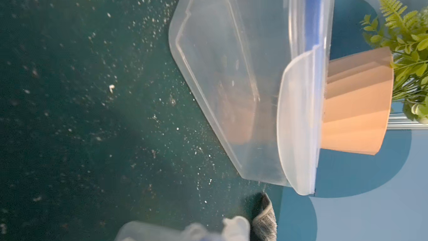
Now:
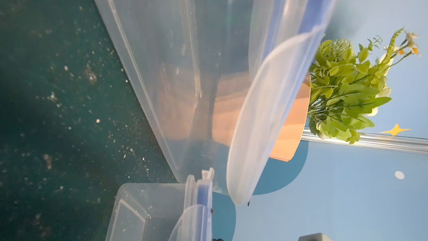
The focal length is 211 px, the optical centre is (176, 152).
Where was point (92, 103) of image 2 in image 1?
[174, 118]
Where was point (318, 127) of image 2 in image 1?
[414, 111]
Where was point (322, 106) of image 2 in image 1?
[417, 86]
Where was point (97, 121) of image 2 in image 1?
[177, 128]
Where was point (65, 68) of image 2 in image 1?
[160, 99]
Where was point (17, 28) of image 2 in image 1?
[140, 85]
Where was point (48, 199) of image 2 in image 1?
[155, 176]
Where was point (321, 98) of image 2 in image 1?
[413, 77]
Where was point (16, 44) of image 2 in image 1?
[140, 92]
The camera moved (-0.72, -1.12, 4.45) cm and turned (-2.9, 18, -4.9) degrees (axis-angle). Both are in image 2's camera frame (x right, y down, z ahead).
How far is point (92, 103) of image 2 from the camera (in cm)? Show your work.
In image 1: (174, 118)
Lens distortion: small
Corrected for the turn = (174, 118) rotated by (2.9, -18, 4.9) degrees = (109, 102)
Shift in x = 109 - 92 = 17 px
Pixels from centre = 109 - 176 = -67 px
Depth = (focal length * move right - pixels from centre * move ahead) / shift = (211 * (-0.72) - (-67) * 4.45) / 17 = (-151.92 - (-298.15)) / 17 = 146.23 / 17 = 8.6 cm
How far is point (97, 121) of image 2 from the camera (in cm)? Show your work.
In image 1: (177, 128)
Lens distortion: small
Corrected for the turn = (177, 128) rotated by (2.9, -18, 4.9) degrees = (111, 113)
Shift in x = 111 - 97 = 14 px
Pixels from centre = 111 - 176 = -65 px
Depth = (focal length * move right - pixels from centre * move ahead) / shift = (211 * (-0.72) - (-65) * 4.45) / 14 = (-151.92 - (-289.25)) / 14 = 137.33 / 14 = 9.8 cm
